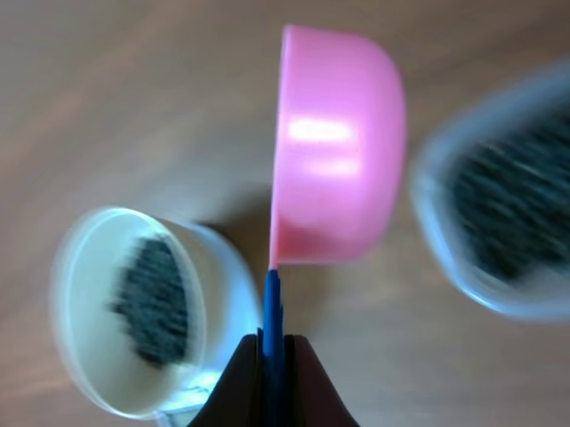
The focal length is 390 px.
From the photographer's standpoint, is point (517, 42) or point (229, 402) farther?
point (517, 42)

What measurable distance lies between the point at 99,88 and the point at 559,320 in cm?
53.1

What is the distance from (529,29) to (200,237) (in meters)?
0.29

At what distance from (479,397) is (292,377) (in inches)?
10.59

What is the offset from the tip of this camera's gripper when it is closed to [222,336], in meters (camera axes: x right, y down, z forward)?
(-0.050, 0.069, 0.228)

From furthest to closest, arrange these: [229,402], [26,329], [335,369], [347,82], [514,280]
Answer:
[26,329]
[335,369]
[514,280]
[347,82]
[229,402]

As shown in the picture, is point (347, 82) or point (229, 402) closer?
point (229, 402)

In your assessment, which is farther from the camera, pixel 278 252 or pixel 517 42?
pixel 517 42

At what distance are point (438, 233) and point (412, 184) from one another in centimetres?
8.5

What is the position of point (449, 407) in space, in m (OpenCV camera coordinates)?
(0.122, 0.144, 0.287)

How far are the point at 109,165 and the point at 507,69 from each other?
426mm

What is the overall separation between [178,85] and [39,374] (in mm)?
448

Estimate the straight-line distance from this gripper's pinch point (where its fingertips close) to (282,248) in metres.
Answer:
0.03

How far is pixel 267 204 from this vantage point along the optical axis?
1.194ft

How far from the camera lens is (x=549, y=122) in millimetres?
229

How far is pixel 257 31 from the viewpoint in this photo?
0.37 metres

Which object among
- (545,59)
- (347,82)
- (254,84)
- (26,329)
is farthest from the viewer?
(26,329)

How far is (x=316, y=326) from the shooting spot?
33.8 cm

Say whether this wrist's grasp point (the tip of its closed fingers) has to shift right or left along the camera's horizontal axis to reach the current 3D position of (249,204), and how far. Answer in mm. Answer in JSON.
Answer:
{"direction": "left", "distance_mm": 32}

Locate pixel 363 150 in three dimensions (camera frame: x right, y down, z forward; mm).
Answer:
(20, -16, 96)

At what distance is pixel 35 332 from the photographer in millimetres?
538

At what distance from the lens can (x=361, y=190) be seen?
9.8 cm

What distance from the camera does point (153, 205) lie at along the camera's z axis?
1.422ft

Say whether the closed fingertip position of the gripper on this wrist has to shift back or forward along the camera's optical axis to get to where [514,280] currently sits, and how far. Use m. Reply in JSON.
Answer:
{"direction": "forward", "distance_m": 0.130}

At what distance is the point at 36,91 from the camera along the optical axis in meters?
0.51

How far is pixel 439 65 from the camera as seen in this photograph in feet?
0.97

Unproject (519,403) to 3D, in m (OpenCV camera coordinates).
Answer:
(0.161, 0.131, 0.267)
